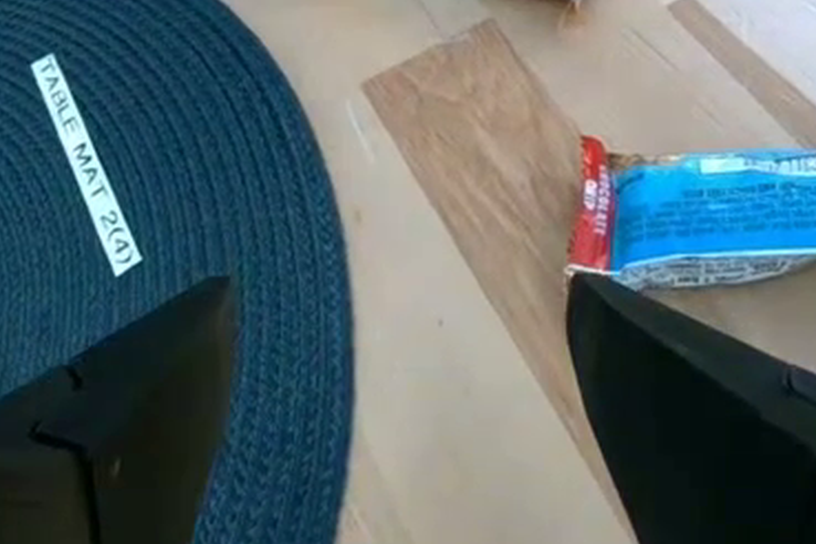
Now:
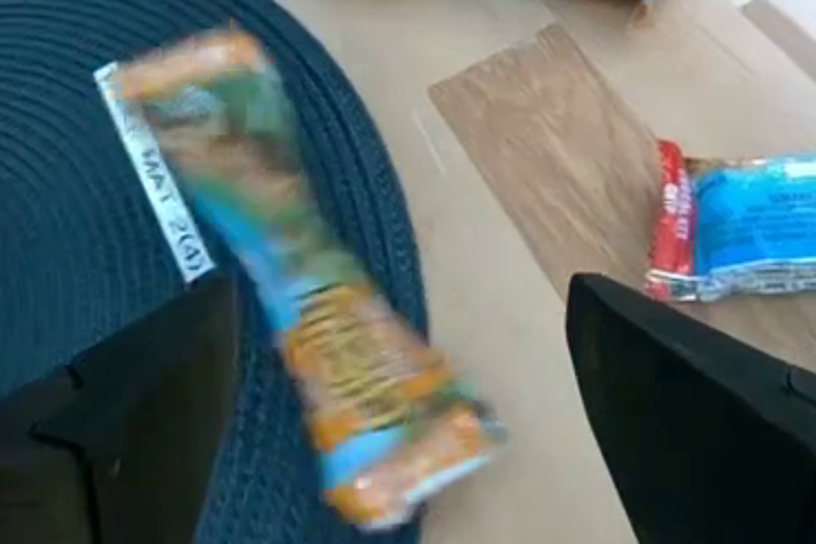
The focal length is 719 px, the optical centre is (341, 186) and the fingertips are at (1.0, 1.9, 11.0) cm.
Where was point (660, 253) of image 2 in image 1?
[578, 247]
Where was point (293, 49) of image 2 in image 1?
[228, 43]
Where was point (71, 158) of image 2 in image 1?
[6, 151]
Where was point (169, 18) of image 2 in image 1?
[107, 11]
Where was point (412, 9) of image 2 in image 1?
[348, 4]
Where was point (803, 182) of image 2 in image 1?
[716, 178]
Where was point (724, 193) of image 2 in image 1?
[641, 189]
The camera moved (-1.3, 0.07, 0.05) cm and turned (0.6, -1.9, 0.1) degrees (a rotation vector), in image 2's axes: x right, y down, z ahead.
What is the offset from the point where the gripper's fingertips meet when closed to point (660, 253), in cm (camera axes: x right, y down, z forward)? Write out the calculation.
Match in image 1: (578, 247)
Lens distortion: small
Without the rotation = (578, 247) rotated by (-0.6, 1.9, -0.1) degrees = (605, 255)
Shift in x = 605 - 660 = -55 px
Pixels from centre = 605 - 341 = 264 px
Depth = (focal length * move right - pixels from centre * move ahead) / shift = (719 * (-1.3) - 264 * 0.05) / (-55) = (-934.7 - 13.2) / (-55) = -947.9 / (-55) = 17.2 cm
Right of the camera = (x - centre x) * depth / focal length = (660 - 341) * 17.2 / 719 = 7.6 cm
Down from the camera = (y - centre y) * depth / focal length = (253 - 186) * 17.2 / 719 = 1.6 cm
From the fingertips = (right, down, depth) - fingertips = (7.6, 1.6, 17.2) - (1.0, 1.9, 11.0) = (6.6, -0.3, 6.2) cm
Between the fingers? no
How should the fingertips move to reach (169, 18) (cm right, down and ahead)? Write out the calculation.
Match in image 1: (107, 11)
Lens distortion: small
Without the rotation = (107, 11) rotated by (-0.6, 1.9, -0.1) degrees = (133, 21)
Shift in x = 133 - 169 = -36 px
Pixels from centre = 133 - 341 = -208 px
Depth = (focal length * move right - pixels from centre * move ahead) / shift = (719 * (-1.3) - (-208) * 0.05) / (-36) = (-934.7 - (-10.4)) / (-36) = -924.3 / (-36) = 25.7 cm
Right of the camera = (x - centre x) * depth / focal length = (169 - 341) * 25.7 / 719 = -6.1 cm
Down from the camera = (y - centre y) * depth / focal length = (18 - 186) * 25.7 / 719 = -6.0 cm
From the fingertips = (right, down, depth) - fingertips = (-6.1, -6.0, 25.7) - (1.0, 1.9, 11.0) = (-7.1, -7.9, 14.7) cm
Between the fingers? no
